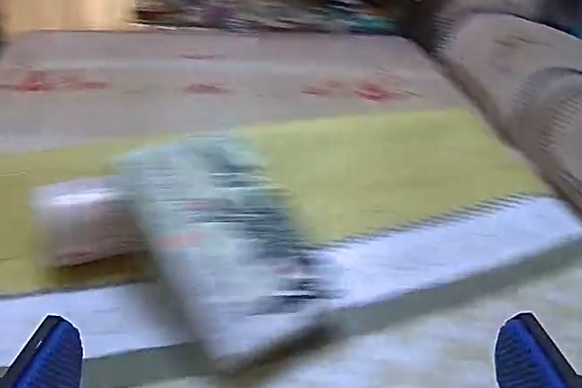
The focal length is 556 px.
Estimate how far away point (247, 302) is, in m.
0.241
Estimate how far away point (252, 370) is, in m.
0.250
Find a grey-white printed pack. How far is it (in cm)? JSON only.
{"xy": [234, 252], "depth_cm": 25.4}
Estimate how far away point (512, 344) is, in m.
0.102
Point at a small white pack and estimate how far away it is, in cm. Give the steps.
Position in the image: (85, 220)
Edge pixels: (79, 180), (94, 261)
Size in pixels = √((94 - 79)² + (261 - 180)²) = 82 px
Actual size ≈ 4.4 cm
Depth = focal length × actual size / size in pixels = 556 × 4.4 / 82 = 29.8 cm
